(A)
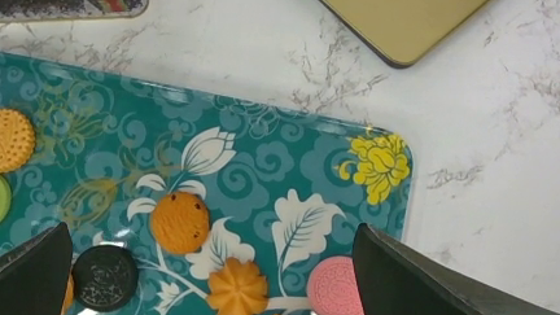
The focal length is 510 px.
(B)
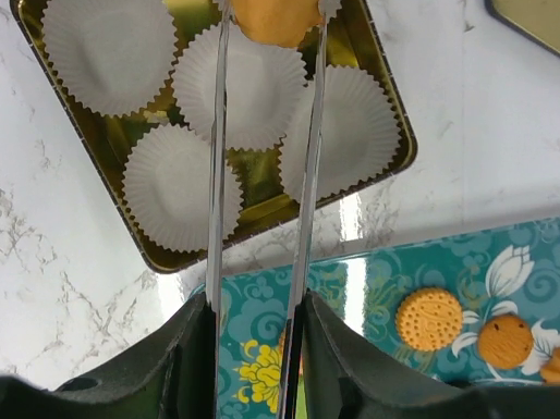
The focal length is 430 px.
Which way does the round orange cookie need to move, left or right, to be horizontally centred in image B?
Left
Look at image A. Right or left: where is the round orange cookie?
Left
